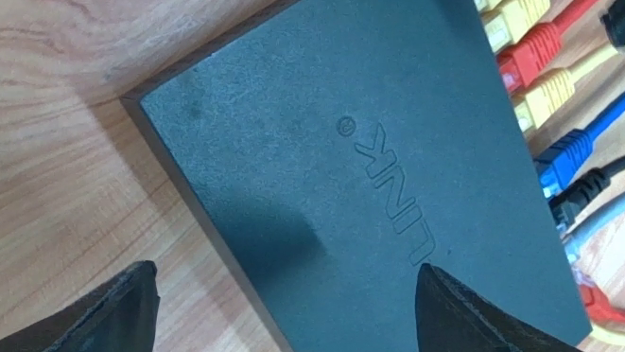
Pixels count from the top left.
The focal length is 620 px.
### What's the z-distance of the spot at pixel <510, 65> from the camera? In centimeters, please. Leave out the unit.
20.4

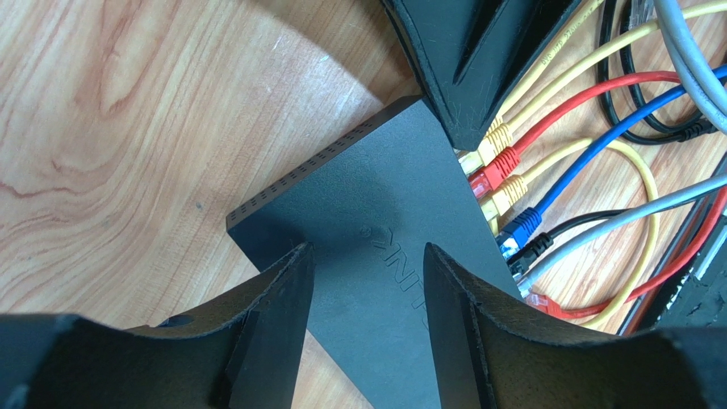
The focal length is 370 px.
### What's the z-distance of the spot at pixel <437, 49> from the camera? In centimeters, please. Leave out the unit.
13.6

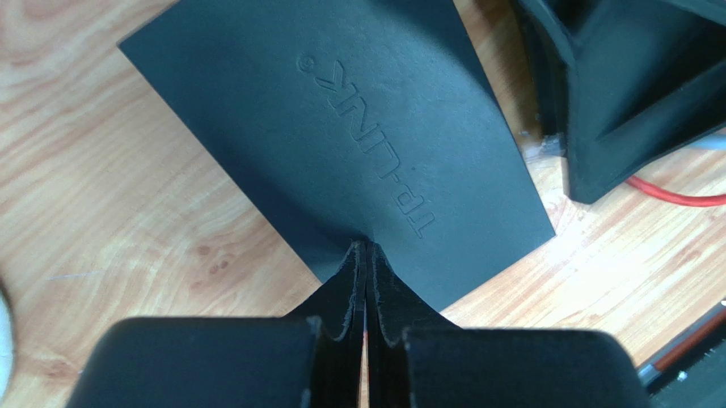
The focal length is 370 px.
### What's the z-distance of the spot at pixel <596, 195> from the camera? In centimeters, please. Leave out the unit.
15.4

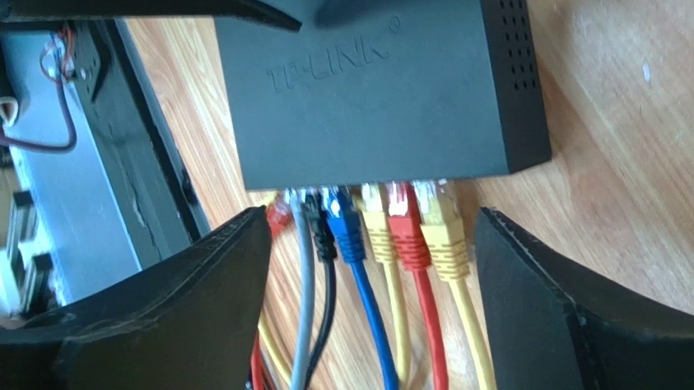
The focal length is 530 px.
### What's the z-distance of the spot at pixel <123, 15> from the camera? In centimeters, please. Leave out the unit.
13.3

